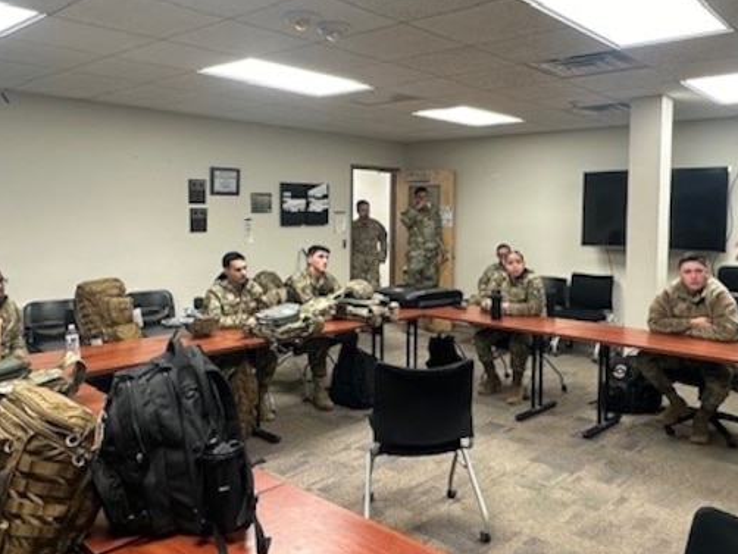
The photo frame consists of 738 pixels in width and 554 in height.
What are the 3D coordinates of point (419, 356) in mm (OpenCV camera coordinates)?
(537, 830, 6582)

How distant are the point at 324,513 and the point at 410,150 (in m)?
7.36

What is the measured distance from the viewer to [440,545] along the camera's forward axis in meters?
2.90

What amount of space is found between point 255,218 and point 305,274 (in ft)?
5.49

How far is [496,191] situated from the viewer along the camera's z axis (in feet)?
25.7

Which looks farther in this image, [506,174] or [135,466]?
[506,174]

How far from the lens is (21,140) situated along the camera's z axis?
497 cm

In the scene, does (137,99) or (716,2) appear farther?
(137,99)

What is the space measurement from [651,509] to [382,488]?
141 centimetres

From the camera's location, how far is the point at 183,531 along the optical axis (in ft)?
5.32

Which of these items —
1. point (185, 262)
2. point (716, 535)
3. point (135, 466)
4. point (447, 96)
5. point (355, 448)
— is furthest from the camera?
point (185, 262)

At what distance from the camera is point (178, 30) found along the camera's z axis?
3.20 m

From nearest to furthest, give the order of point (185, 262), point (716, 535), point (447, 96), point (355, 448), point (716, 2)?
point (716, 535) < point (716, 2) < point (355, 448) < point (447, 96) < point (185, 262)

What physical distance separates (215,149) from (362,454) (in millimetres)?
3754

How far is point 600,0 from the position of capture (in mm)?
2782

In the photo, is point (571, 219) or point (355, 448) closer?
point (355, 448)

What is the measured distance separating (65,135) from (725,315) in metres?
5.35

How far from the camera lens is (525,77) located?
428cm

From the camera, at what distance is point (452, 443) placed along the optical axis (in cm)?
296

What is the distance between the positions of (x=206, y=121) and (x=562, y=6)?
4258 millimetres

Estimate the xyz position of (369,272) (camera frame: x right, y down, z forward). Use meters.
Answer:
(0.01, -0.07, 8.07)

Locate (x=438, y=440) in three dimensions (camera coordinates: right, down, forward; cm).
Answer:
(33, 76, 293)

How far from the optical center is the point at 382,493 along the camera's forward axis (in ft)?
11.2
